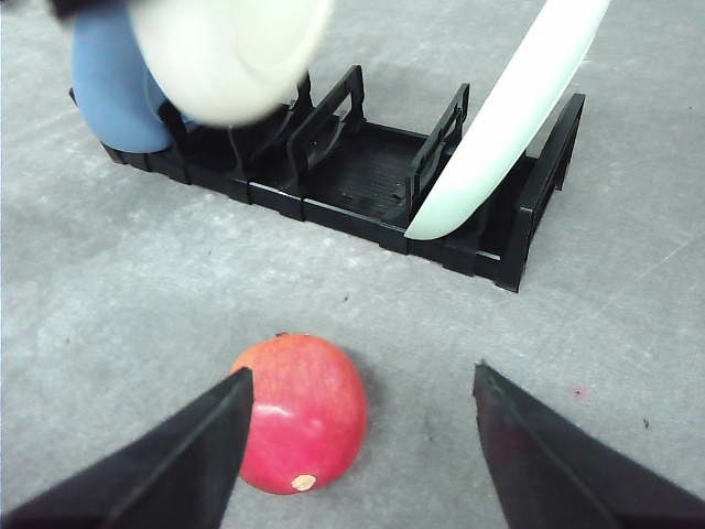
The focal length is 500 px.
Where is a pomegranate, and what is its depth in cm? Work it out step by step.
Pixel: (310, 409)
Edge pixels: (294, 334), (308, 490)
Apparent span = √((308 − 294)² + (490 − 334)²) = 157 px
Actual span ≈ 7.7 cm
Distance = focal length × actual span / apparent span = 500 × 7.7 / 157 = 24.5 cm
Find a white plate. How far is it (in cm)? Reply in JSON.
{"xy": [226, 50], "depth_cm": 27.1}
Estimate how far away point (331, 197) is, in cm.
40.8
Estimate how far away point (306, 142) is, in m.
0.36
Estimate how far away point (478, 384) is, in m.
0.12
